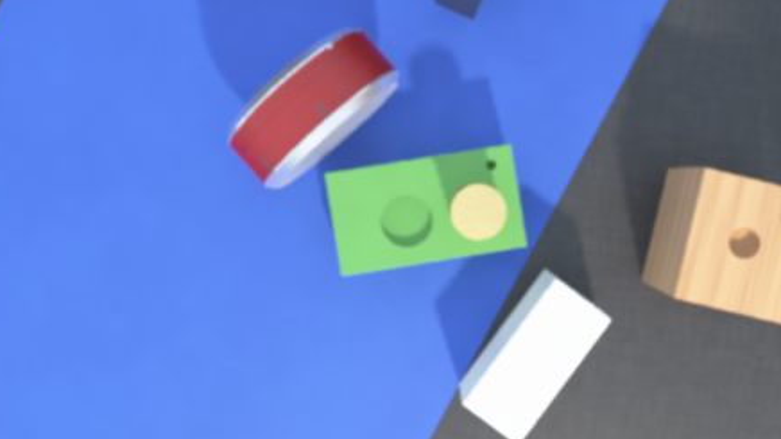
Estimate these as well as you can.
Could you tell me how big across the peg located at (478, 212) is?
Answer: 1.0in
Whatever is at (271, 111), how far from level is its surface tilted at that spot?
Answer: 19 deg
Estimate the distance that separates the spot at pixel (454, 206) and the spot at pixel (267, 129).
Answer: 3.6in
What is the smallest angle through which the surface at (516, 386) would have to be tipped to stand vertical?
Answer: 90 deg
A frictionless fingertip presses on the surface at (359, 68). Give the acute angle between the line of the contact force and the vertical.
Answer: 43 deg
